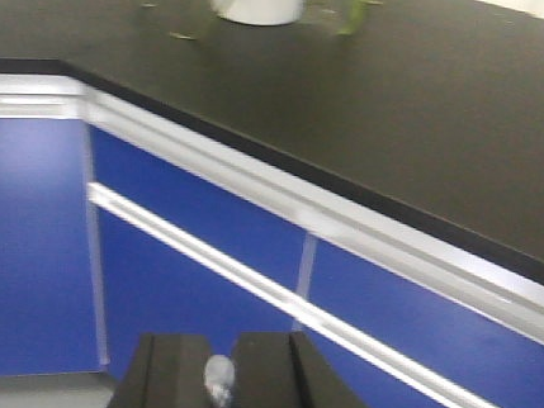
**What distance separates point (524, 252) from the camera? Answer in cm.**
~57.4 centimeters.

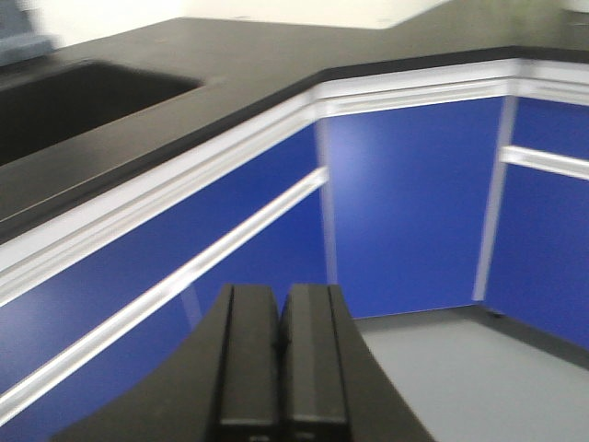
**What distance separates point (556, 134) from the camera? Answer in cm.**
~88.0 centimeters.

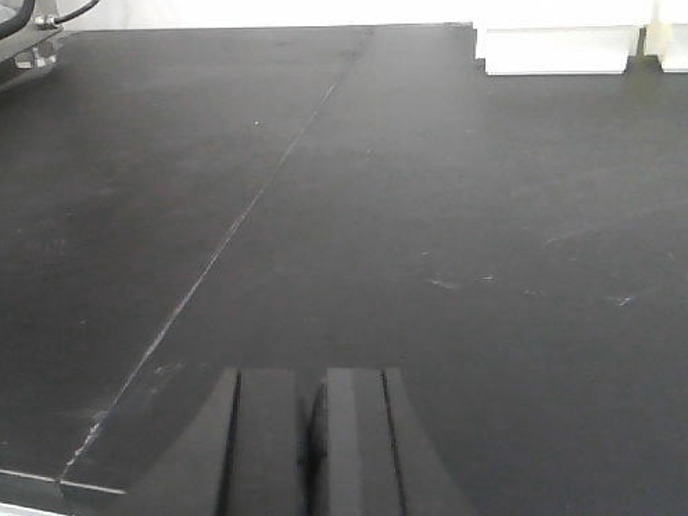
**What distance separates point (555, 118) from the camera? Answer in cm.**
~59.2 centimeters.

